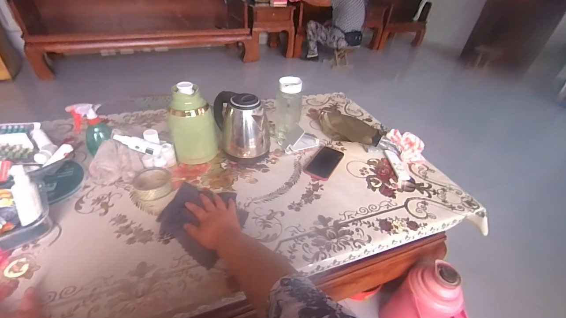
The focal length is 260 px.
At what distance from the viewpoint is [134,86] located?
2.16 metres

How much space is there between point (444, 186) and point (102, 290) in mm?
937

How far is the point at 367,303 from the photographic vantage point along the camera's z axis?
1.02 m

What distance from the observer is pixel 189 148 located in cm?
76.8

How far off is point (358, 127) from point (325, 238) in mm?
446

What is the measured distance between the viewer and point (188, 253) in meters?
0.56

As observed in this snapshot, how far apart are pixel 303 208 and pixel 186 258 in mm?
305

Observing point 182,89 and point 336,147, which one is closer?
point 182,89

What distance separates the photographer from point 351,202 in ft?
2.36

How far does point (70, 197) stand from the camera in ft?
2.14

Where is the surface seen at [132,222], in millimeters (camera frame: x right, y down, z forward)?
(-357, 151, 606)

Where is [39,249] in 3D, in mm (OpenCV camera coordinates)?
(-512, 192, 540)

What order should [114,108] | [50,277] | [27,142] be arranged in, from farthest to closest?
[114,108]
[27,142]
[50,277]

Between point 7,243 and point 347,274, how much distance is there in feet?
2.67

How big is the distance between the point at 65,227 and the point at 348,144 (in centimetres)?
84.5

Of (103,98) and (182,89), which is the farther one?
(103,98)

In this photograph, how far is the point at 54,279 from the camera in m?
0.49

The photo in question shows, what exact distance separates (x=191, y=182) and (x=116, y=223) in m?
0.20

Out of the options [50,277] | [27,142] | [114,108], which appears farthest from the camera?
[114,108]

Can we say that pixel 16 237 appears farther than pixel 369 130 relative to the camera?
No

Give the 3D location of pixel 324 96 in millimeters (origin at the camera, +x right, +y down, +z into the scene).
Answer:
(201, -301, 1239)

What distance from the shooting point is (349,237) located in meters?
0.62

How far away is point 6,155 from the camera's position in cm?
63.7
